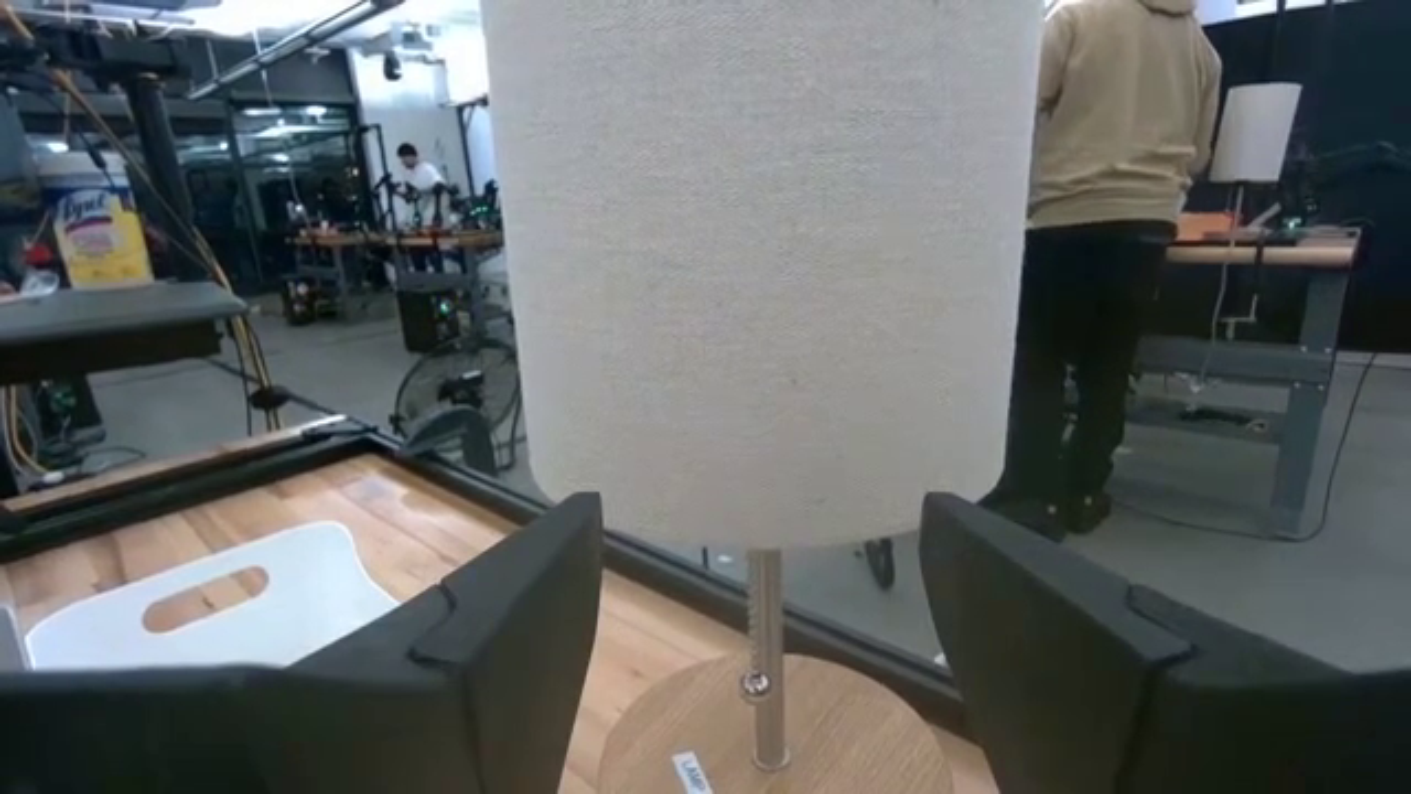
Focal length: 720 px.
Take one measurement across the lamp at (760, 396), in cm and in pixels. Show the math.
Real span ~ 13.4 cm
Edges: (525, 396), (1006, 396)
Span in pixels = 1006 - 525 = 481 px
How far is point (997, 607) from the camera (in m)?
0.084
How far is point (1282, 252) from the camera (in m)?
1.672
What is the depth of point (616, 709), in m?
0.372
